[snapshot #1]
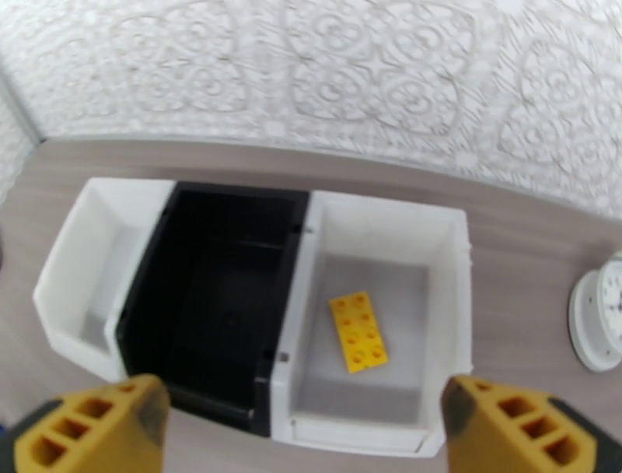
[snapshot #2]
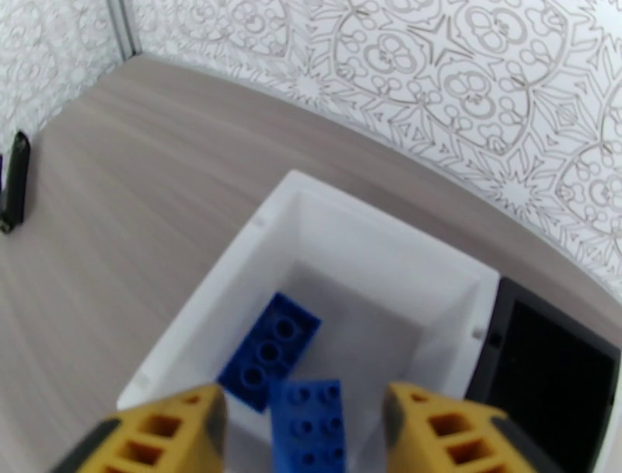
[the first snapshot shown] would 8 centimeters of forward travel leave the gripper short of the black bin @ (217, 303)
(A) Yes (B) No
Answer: A
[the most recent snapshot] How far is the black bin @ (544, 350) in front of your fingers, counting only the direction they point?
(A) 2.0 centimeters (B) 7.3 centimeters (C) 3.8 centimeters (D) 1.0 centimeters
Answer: C
